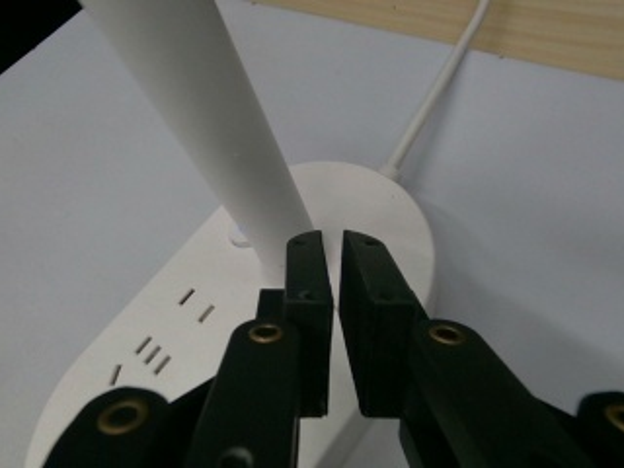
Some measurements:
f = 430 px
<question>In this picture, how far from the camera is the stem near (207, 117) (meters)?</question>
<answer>0.092 meters or so.</answer>
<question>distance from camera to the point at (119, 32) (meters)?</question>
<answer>Somewhere near 0.077 meters.</answer>
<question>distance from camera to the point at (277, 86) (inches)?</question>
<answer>Maybe 10.8 inches.</answer>
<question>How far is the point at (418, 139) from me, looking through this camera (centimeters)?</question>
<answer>Close to 22.2 centimeters.</answer>
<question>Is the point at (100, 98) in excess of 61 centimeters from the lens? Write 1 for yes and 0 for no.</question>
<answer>0</answer>
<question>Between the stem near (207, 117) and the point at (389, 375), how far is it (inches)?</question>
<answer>Estimated: 2.5 inches.</answer>
